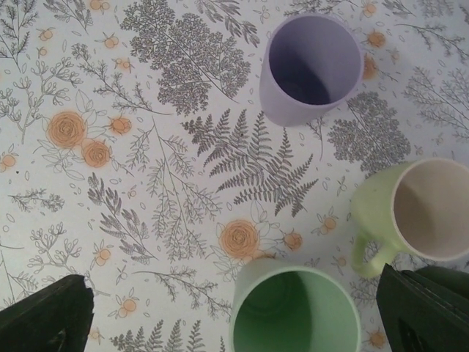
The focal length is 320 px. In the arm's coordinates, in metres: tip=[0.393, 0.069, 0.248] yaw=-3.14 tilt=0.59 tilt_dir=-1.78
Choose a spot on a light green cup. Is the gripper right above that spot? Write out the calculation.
Light green cup: pixel (294, 315)
Where the gripper would land: (214, 240)
Offset right in the picture: about 0.073 m
Offset up in the picture: about -0.067 m
Picture right, in the arm's axes = (cos(yaw), sin(yaw)) = (cos(-3.14), sin(-3.14)) = (-1.000, -0.002)
Picture up, in the arm's axes = (-sin(yaw), cos(yaw)) = (0.002, -1.000)
Move = offset right * picture right + offset up * picture up = 0.073 * (-1.000, -0.002) + (-0.067) * (0.002, -1.000) = (-0.073, 0.067) m
New position = tip + move = (0.393, 0.069) + (-0.073, 0.067) = (0.320, 0.136) m
Distance to move = sqrt((-0.073)^2 + 0.067^2) = 0.099 m
Lined up (within 0.02 m)? 0.099 >= 0.02, so no
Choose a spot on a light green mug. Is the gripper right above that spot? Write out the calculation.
Light green mug: pixel (420, 202)
Where the gripper would land: (214, 240)
Offset right in the picture: about 0.201 m
Offset up in the picture: about 0.037 m
Picture right, in the arm's axes = (cos(yaw), sin(yaw)) = (cos(-3.14), sin(-3.14)) = (-1.000, -0.002)
Picture up, in the arm's axes = (-sin(yaw), cos(yaw)) = (0.002, -1.000)
Move = offset right * picture right + offset up * picture up = 0.201 * (-1.000, -0.002) + 0.037 * (0.002, -1.000) = (-0.201, -0.037) m
New position = tip + move = (0.393, 0.069) + (-0.201, -0.037) = (0.192, 0.032) m
Distance to move = sqrt((-0.201)^2 + (-0.037)^2) = 0.204 m
Lined up (within 0.02 m)? 0.204 >= 0.02, so no
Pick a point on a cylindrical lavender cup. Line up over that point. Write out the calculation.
Cylindrical lavender cup: pixel (312, 65)
Where the gripper would land: (214, 240)
Offset right in the picture: about 0.093 m
Offset up in the picture: about 0.170 m
Picture right, in the arm's axes = (cos(yaw), sin(yaw)) = (cos(-3.14), sin(-3.14)) = (-1.000, -0.002)
Picture up, in the arm's axes = (-sin(yaw), cos(yaw)) = (0.002, -1.000)
Move = offset right * picture right + offset up * picture up = 0.093 * (-1.000, -0.002) + 0.170 * (0.002, -1.000) = (-0.093, -0.170) m
New position = tip + move = (0.393, 0.069) + (-0.093, -0.170) = (0.300, -0.101) m
Distance to move = sqrt((-0.093)^2 + (-0.170)^2) = 0.194 m
Already lined up (within 0.02 m)? 0.194 >= 0.02, so no
